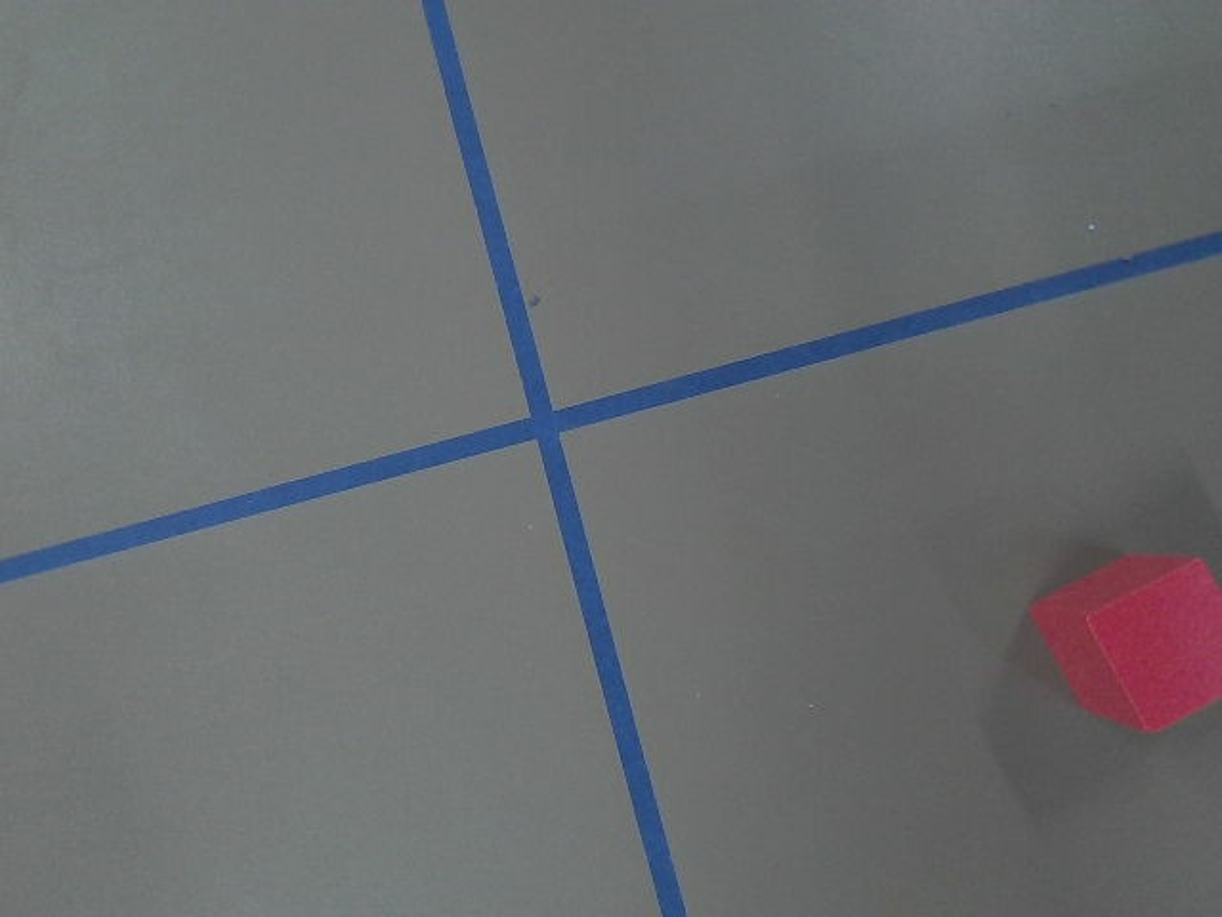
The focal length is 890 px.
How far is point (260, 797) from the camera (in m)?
0.38
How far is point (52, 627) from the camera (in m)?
0.39
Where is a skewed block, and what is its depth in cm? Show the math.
Pixel: (1131, 631)
Edges: (1108, 565), (1183, 716)
Size in pixels = sqrt((1183 - 1108)^2 + (716 - 565)^2) = 169 px
Real size: about 6.5 cm
Distance from the camera = focal length * real size / size in pixels = 890 * 6.5 / 169 = 34.2 cm
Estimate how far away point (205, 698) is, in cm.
38.4
